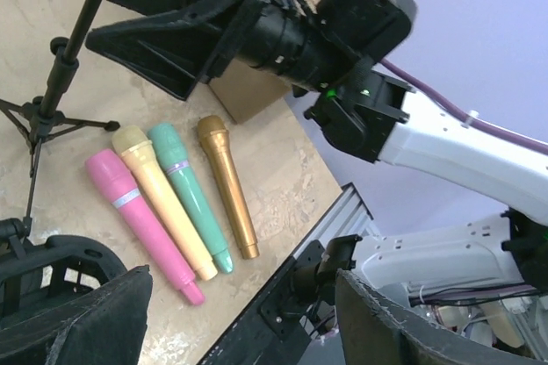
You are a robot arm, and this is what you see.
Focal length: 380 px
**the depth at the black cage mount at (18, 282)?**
225 mm.

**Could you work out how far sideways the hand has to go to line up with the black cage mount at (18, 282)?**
140 mm to the left.

